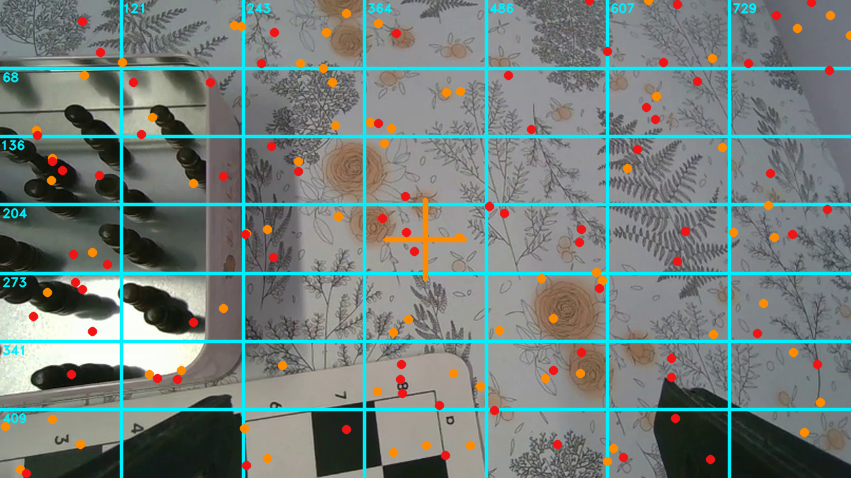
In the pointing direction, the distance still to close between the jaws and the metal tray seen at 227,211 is 0.172 meters.
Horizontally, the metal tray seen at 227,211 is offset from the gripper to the left.
